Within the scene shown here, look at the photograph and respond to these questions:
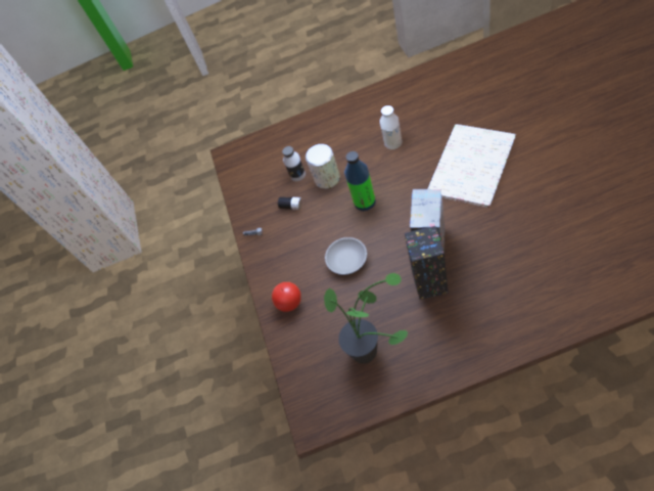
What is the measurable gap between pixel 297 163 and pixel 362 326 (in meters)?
0.547

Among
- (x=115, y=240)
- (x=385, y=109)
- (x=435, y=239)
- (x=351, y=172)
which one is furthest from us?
(x=115, y=240)

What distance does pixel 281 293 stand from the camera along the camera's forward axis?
142.2 centimetres

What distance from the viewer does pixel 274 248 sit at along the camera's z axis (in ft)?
5.185

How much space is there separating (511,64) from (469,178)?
44.8 centimetres

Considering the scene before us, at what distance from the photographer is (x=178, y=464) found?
7.022 ft

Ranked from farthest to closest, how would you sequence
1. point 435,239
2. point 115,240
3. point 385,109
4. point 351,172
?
point 115,240 → point 385,109 → point 351,172 → point 435,239

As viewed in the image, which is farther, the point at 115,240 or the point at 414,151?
the point at 115,240

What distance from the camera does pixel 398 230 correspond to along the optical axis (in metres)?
1.523

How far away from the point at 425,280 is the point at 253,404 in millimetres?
1128

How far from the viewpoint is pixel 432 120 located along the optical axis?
1.698 meters

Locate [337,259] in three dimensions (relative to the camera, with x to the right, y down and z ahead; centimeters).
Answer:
(2.8, 3.6, 151.2)

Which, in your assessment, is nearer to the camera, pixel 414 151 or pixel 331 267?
pixel 331 267

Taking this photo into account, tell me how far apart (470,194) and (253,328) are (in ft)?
3.878

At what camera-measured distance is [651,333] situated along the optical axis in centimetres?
201.8

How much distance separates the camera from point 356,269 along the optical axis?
1.461m

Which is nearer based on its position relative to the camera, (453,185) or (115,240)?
(453,185)

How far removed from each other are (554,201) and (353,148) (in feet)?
1.890

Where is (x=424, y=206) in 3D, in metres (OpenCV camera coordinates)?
(0.225, -0.091, 1.344)

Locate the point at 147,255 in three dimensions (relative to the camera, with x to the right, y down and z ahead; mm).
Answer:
(-829, 45, 2697)

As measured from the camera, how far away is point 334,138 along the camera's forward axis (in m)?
1.744

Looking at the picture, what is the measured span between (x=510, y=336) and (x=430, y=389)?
0.217 m

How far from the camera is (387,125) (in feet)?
5.235
